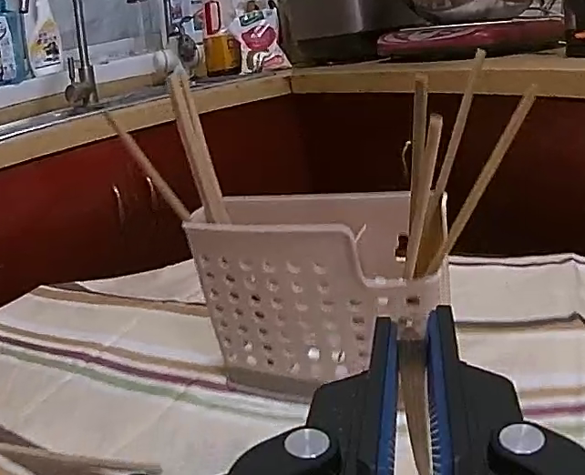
- Next, the distance between the sink tap at (87,91) and the pale pink perforated utensil basket at (307,298). (Unit: metres)
= 1.138
- Pick the farther one: the pale pink perforated utensil basket at (307,298) or the sink tap at (87,91).
= sink tap
- In three-dimensional space, how far apart are the spot at pixel (76,447) and the spot at pixel (223,306) (metres)?
= 0.171
- What's the depth of the spot at pixel (223,306) in this frame (metres)?
= 0.416
